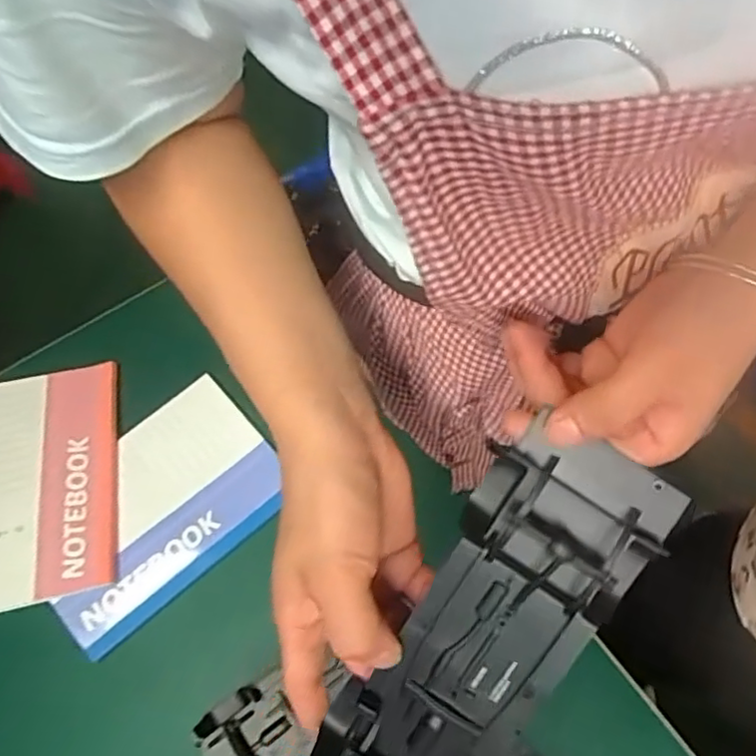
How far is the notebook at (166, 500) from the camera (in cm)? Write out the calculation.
Opposite edges: (51, 605), (258, 432)
True span ≈ 22.2 cm
Span in pixels = sqrt((258 - 51)^2 + (605 - 432)^2) = 270 px
Focal length ≈ 640 px
Distance from the camera = focal length * true span / span in pixels = 640 * 22.2 / 270 = 52.6 cm
